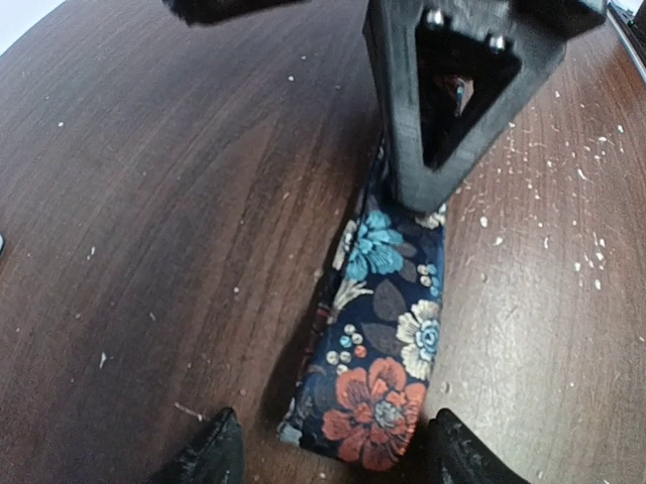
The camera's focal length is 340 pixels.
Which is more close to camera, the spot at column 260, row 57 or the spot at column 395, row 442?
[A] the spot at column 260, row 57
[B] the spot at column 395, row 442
B
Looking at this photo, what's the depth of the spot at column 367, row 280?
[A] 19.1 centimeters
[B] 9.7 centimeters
B
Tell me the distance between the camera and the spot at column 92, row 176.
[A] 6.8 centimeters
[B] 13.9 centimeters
B
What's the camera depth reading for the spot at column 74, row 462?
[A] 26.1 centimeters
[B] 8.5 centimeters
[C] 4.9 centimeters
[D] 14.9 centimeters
B
